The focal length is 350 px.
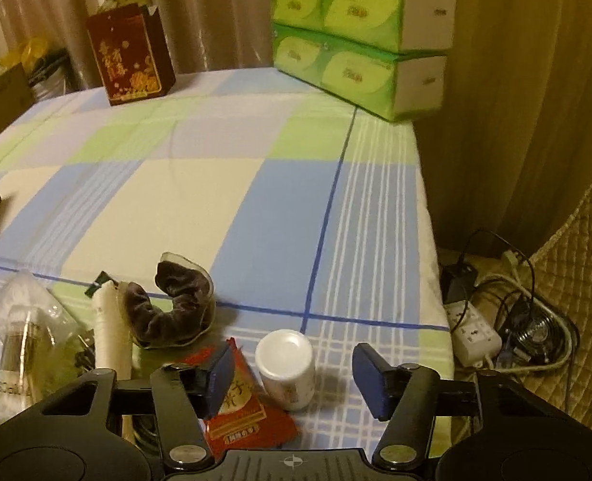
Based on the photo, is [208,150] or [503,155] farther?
[503,155]

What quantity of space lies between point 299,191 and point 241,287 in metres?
0.11

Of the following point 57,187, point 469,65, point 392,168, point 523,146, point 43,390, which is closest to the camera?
point 43,390

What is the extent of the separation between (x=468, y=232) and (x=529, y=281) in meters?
0.18

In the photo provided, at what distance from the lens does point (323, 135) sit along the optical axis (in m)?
0.38

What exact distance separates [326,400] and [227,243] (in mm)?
144

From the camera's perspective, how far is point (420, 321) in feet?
0.72

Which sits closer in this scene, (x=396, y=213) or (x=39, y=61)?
(x=396, y=213)

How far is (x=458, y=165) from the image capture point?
0.63 meters

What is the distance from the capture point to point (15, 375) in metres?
0.15

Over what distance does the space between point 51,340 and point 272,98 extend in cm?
40.0

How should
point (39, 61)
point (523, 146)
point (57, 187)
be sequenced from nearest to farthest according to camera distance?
point (57, 187), point (523, 146), point (39, 61)

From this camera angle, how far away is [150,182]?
345mm

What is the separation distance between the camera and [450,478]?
46 millimetres

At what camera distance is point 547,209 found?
63.9 cm

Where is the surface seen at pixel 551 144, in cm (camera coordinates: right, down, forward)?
(49.1, -19.5, 54.5)

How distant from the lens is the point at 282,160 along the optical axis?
0.35 m

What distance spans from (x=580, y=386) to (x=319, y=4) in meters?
0.71

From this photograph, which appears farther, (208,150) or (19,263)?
(208,150)

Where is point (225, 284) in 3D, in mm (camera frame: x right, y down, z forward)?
(-50, 31, 250)

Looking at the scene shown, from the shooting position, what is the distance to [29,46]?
1.10 meters

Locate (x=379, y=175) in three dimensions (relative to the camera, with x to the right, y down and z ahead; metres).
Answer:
(0.077, -0.061, 0.324)

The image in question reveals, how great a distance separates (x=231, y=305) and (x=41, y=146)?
0.48m
